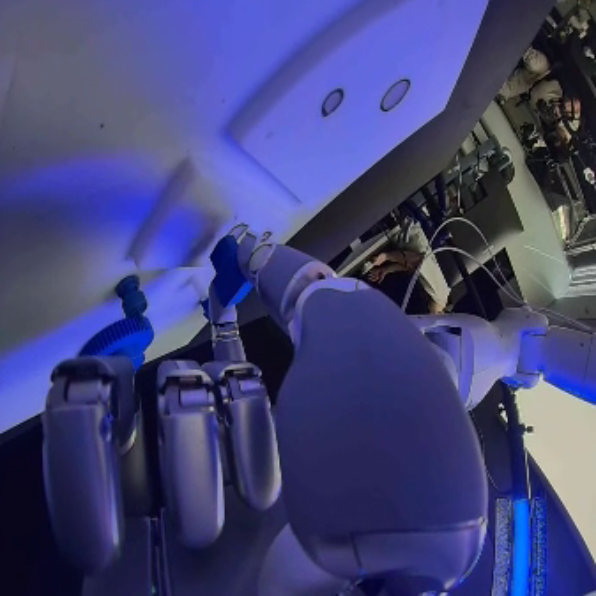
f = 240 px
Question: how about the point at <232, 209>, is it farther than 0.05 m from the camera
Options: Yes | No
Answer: Yes

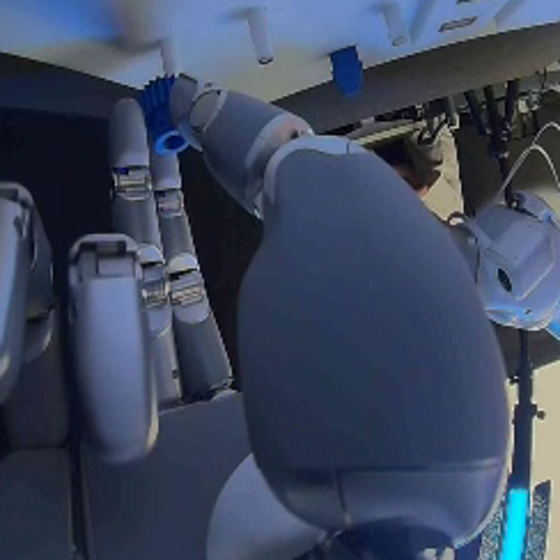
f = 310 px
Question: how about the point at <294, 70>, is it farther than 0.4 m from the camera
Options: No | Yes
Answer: No

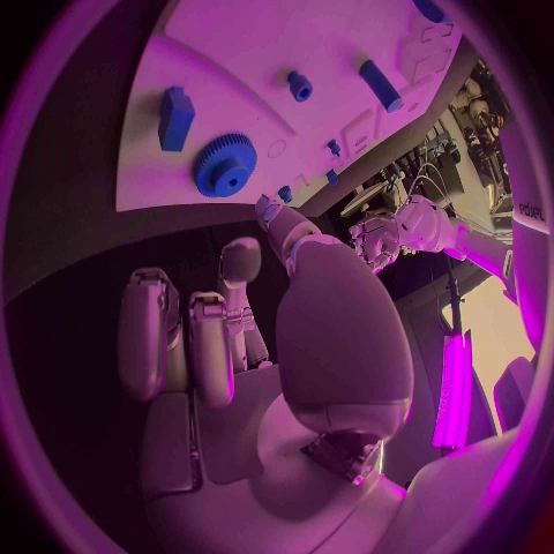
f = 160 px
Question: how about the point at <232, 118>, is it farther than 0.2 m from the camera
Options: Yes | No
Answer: No

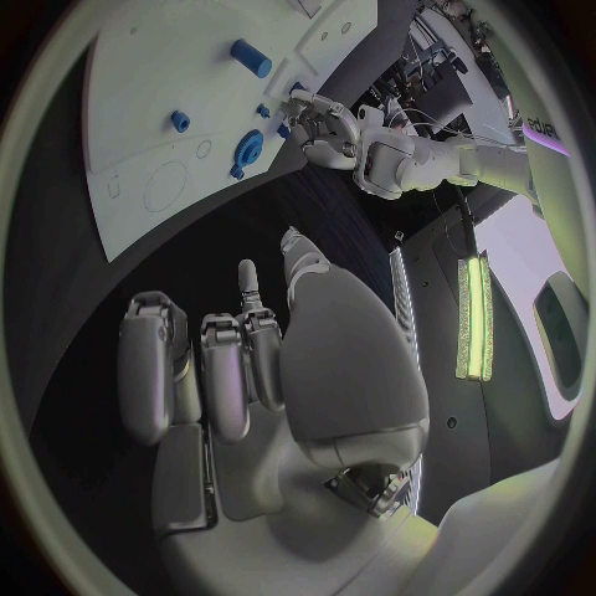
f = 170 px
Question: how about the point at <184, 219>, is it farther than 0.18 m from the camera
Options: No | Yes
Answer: Yes

